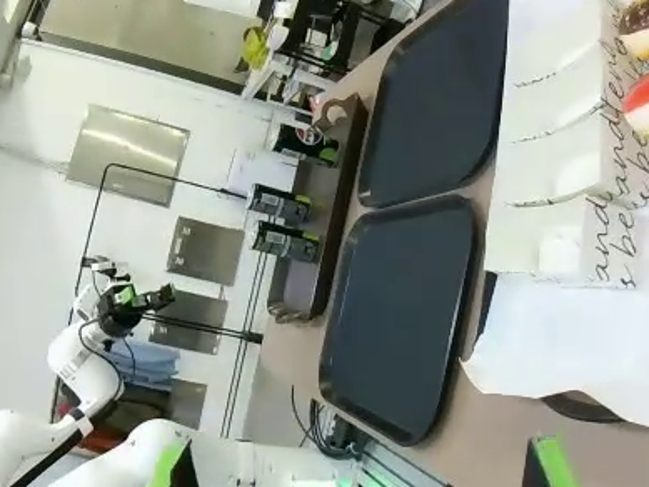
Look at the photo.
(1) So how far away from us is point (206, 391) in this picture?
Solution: around 4268 mm
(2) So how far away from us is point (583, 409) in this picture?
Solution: around 371 mm
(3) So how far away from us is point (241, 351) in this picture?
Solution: around 4332 mm
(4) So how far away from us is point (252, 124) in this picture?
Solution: around 4301 mm
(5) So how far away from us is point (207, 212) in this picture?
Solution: around 4236 mm
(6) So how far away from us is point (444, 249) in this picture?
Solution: around 636 mm
